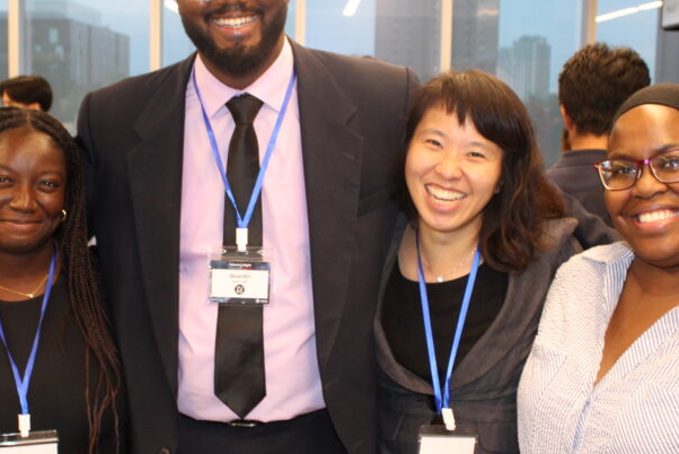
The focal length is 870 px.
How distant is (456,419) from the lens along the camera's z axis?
1.66m

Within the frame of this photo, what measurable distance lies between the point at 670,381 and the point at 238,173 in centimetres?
88

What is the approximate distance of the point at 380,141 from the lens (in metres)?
1.83

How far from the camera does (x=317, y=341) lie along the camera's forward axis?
5.53 ft

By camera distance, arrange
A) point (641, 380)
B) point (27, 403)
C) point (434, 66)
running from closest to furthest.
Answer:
point (641, 380), point (27, 403), point (434, 66)

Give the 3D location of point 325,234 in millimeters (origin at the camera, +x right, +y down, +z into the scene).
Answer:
(-30, 15, 1716)

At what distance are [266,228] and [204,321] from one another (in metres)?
0.22

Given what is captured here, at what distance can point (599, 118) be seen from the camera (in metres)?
2.80

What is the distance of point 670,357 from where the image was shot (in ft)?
4.45

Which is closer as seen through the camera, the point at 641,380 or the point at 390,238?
the point at 641,380

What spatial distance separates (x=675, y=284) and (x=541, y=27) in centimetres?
633

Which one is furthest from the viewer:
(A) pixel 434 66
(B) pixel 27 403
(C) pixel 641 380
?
(A) pixel 434 66

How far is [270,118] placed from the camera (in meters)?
1.82

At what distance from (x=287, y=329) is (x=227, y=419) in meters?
0.21

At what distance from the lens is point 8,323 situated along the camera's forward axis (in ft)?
5.62

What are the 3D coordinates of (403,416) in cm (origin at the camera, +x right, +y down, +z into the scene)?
(12, 37, 171)

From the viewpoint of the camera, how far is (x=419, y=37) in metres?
7.45

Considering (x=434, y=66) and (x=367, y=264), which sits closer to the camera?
(x=367, y=264)

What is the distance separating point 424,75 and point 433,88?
5323mm

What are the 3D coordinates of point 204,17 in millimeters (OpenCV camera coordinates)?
(-276, -426, 1774)

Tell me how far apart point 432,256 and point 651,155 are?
1.67ft

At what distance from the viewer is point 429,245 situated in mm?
1790

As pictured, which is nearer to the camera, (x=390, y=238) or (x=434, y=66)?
(x=390, y=238)
